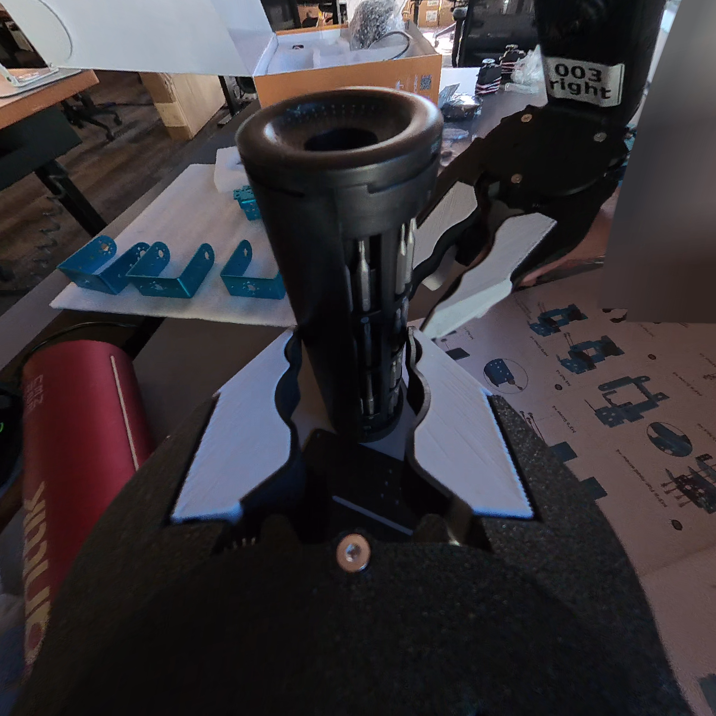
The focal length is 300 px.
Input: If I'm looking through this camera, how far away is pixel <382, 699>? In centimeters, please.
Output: 3.8 centimeters.
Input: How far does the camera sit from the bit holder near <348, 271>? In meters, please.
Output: 0.094 meters or so.
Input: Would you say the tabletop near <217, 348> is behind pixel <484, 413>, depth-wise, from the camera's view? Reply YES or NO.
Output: YES.
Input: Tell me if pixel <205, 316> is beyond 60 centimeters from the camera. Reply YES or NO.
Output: NO.
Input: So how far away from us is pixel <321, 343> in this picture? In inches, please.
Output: It's roughly 4.9 inches from the lens.
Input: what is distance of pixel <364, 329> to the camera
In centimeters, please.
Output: The depth is 11.6 centimeters.
